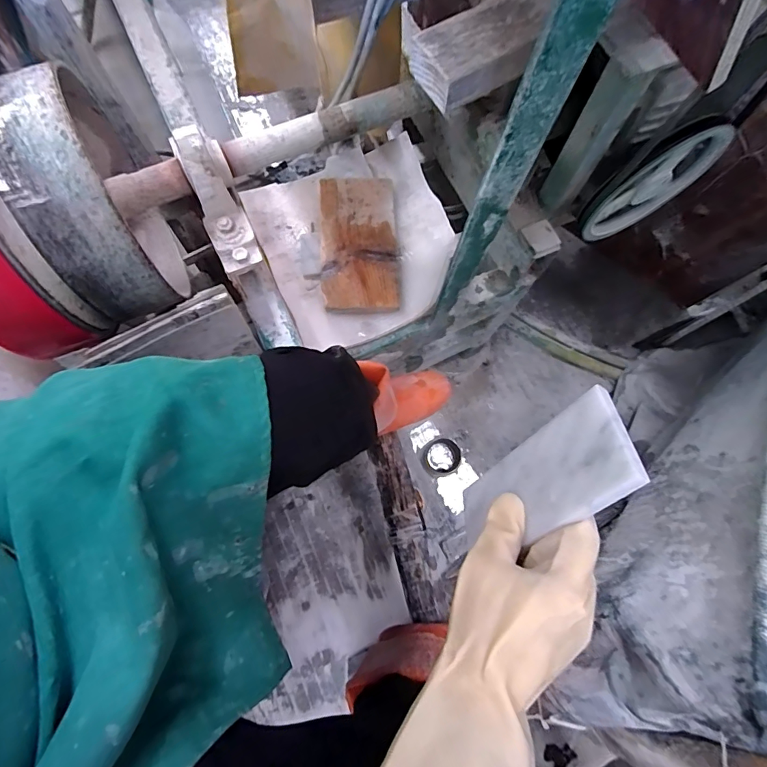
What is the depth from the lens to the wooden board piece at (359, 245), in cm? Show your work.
Edges: (359, 178), (361, 313)
Real span parallel to the image plane ≈ 22.5 cm
Apparent span = √((361 − 359)² + (313 − 178)²) = 135 px
Focal length ≈ 440 px
Distance from the camera = focal length × real span ÷ apparent span = 440 × 22.5 ÷ 135 = 73.3 cm
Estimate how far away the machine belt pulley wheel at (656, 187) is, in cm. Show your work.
Edges: (582, 239), (728, 121)
Real span parallel to the image plane ≈ 26.8 cm
Apparent span = √((728 − 582)² + (239 − 121)²) = 188 px
Distance from the camera = focal length × real span ÷ apparent span = 440 × 26.8 ÷ 188 = 62.7 cm
